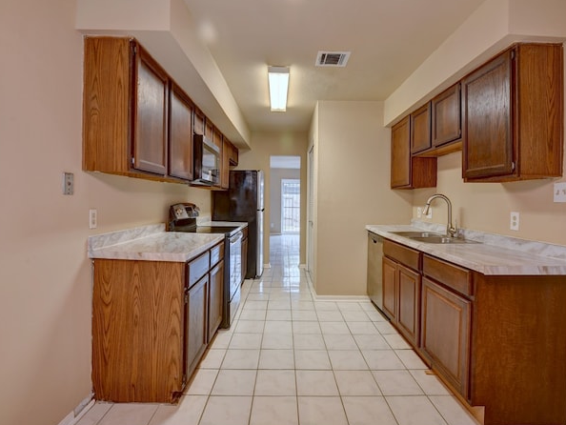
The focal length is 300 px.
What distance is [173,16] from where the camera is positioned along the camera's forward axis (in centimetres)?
168

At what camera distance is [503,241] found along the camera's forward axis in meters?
2.04

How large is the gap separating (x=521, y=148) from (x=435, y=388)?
1588 millimetres

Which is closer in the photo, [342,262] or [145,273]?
[145,273]

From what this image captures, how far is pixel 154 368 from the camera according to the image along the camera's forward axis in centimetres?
179

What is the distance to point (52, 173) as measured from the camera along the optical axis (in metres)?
1.49

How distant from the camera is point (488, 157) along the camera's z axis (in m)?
1.89

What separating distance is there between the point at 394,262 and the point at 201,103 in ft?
7.66

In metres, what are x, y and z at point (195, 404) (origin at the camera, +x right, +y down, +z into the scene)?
(-0.52, 1.14, 1.81)

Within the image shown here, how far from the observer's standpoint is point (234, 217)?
4.57m

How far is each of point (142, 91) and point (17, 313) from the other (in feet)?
4.27

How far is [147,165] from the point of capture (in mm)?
1888

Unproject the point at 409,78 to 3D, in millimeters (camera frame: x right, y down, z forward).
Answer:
(1236, -1311, 2884)

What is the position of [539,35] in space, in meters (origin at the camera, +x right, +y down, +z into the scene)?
(1.41, -0.97, 1.60)

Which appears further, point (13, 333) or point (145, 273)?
point (145, 273)

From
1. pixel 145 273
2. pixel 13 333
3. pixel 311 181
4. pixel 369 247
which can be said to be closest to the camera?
pixel 13 333

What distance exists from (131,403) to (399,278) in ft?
7.15

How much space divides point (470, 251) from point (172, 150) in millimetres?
2213

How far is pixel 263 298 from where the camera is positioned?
3726 mm

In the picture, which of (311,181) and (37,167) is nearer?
(37,167)

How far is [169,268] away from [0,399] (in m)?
0.84

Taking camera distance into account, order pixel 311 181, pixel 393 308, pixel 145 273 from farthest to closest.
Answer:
1. pixel 311 181
2. pixel 393 308
3. pixel 145 273

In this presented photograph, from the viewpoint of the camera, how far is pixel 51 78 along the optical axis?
4.83ft
